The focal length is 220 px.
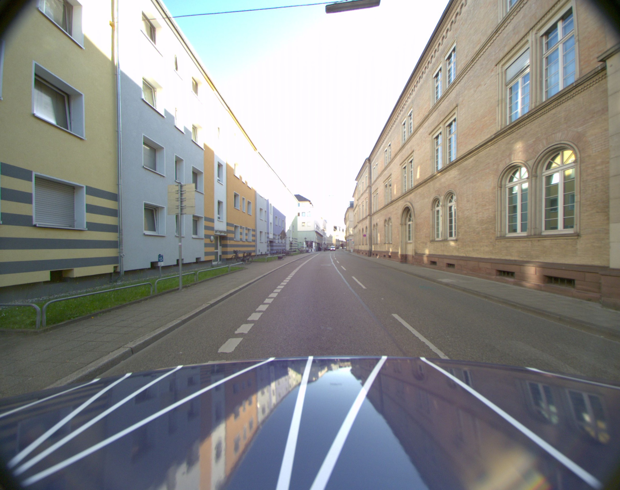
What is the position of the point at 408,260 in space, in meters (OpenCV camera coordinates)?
(8.45, 1.13, 18.93)

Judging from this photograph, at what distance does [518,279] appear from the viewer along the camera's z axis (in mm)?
7705

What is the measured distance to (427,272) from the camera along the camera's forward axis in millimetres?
12976

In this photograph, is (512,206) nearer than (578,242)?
No

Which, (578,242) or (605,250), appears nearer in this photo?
(605,250)

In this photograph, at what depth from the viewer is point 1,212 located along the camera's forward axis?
16.1ft

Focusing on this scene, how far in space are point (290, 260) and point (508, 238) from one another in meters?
18.1

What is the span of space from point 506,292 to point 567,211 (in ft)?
9.70

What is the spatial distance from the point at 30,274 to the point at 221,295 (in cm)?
446

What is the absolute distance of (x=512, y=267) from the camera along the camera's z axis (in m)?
7.95

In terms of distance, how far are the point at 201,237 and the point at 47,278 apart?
780cm

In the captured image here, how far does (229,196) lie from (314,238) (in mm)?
49423

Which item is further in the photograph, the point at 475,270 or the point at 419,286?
the point at 475,270

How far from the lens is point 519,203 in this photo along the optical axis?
788cm

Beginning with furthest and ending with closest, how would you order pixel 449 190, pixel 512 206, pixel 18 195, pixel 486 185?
1. pixel 449 190
2. pixel 486 185
3. pixel 512 206
4. pixel 18 195

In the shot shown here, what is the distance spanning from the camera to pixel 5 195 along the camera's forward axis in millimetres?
4959

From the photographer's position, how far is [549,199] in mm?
7133

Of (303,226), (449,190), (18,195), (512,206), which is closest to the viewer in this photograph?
(18,195)

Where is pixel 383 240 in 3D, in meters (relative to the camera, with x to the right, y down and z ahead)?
(8.34, -0.80, 25.23)

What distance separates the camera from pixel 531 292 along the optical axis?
7.20 metres

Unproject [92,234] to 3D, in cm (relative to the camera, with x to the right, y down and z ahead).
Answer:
(-695, -40, 691)

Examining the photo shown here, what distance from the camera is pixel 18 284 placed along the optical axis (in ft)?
16.9

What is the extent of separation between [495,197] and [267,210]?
23759mm
